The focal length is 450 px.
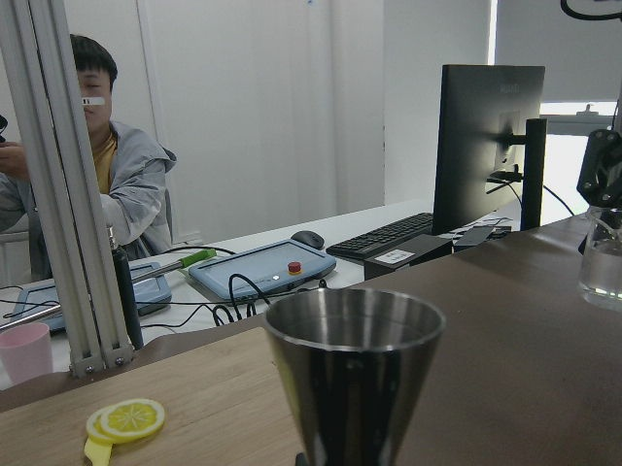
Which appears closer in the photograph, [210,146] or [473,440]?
[473,440]

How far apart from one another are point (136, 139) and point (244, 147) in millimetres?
1383

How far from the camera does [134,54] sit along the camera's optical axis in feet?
7.399

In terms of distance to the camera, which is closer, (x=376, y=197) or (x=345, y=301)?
(x=345, y=301)

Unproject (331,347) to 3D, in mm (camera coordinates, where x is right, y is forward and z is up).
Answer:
(6, 134, -33)

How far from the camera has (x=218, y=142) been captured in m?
2.583

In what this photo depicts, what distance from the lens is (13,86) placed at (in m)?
0.441

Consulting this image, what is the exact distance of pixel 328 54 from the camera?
2460mm

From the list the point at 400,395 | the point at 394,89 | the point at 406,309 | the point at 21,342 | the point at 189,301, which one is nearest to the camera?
the point at 400,395

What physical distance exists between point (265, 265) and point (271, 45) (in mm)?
1935

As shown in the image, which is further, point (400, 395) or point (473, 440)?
point (473, 440)

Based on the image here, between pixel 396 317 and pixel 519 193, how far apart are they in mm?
991

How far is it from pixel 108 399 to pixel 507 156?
3.104 feet

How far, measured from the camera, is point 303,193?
9.398ft

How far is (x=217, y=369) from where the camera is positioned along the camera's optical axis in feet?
1.675

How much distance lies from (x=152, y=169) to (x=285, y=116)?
1.593 metres

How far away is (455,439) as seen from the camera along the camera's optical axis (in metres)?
0.412

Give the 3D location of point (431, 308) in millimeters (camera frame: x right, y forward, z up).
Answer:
(43, 162, -26)

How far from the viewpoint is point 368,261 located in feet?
3.126

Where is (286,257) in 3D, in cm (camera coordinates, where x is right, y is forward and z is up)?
(-6.3, 111.4, -5.5)

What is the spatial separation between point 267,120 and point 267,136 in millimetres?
91

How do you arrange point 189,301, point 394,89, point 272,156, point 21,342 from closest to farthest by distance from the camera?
1. point 21,342
2. point 189,301
3. point 394,89
4. point 272,156

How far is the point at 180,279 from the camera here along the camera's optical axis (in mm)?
1083
